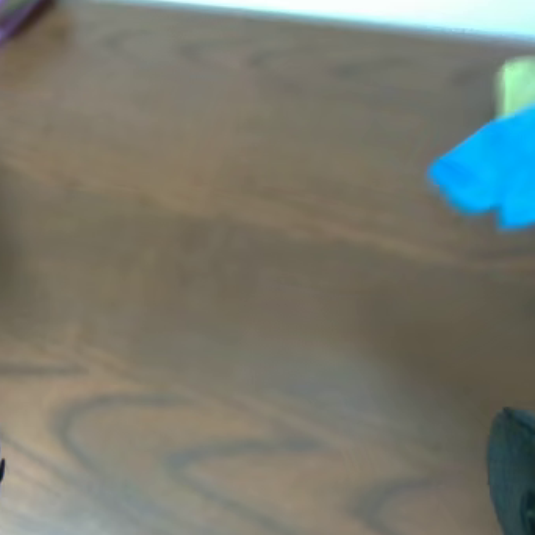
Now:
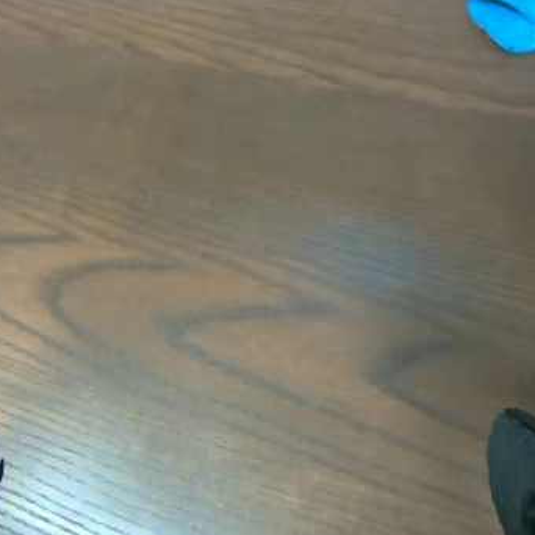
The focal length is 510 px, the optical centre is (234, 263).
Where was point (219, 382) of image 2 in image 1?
[217, 516]
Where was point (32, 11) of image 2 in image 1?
[55, 159]
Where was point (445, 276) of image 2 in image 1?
[420, 415]
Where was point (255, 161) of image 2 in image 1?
[251, 304]
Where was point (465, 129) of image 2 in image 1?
[433, 279]
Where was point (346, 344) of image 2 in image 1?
[333, 481]
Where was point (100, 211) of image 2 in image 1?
[111, 347]
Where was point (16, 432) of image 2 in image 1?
out of view
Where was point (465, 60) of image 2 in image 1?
[431, 217]
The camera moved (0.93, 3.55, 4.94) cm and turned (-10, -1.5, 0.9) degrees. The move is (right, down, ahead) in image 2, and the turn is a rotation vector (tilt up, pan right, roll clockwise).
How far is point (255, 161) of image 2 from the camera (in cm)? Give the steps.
Same point in image 1: (251, 304)
Lens distortion: small
Without the rotation = (251, 304) rotated by (10, 1.5, -0.9) degrees = (264, 214)
Shift in y = 214 − 161 = 53 px
Pixels from centre = 214 − 263 = -49 px
Depth = (focal length × move down − pixels from centre × move ahead) / shift = (510 × 3.55 − (-49) × 4.94) / 53 = (1810.5 − (-242.06)) / 53 = 2052.56 / 53 = 38.7 cm
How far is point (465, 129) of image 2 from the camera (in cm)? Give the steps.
Same point in image 1: (433, 279)
Lens distortion: small
Without the rotation = (433, 279) rotated by (10, 1.5, -0.9) degrees = (450, 186)
Shift in y = 186 − 129 = 57 px
Pixels from centre = 186 − 263 = -77 px
Depth = (focal length × move down − pixels from centre × move ahead) / shift = (510 × 3.55 − (-77) × 4.94) / 57 = (1810.5 − (-380.38)) / 57 = 2190.88 / 57 = 38.4 cm
